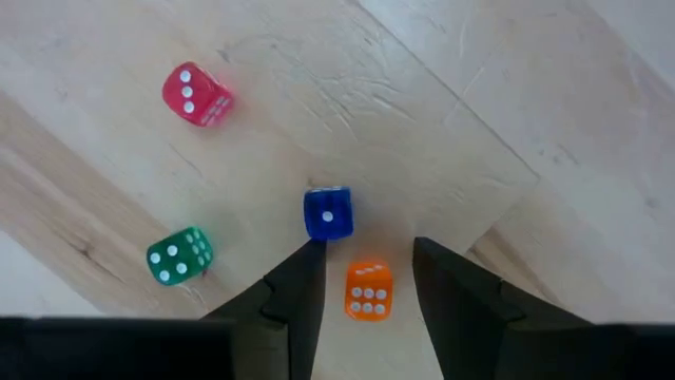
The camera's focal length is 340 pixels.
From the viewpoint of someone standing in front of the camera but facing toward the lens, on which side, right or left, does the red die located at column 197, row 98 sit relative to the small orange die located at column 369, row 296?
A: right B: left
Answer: A: right
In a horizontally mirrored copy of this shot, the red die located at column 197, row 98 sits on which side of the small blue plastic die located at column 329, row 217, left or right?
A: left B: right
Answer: B: right
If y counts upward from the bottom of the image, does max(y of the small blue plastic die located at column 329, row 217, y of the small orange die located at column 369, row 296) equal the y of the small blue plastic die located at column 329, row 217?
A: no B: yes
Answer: B: yes
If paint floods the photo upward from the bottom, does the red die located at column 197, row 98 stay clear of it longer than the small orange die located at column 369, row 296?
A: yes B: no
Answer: A: yes
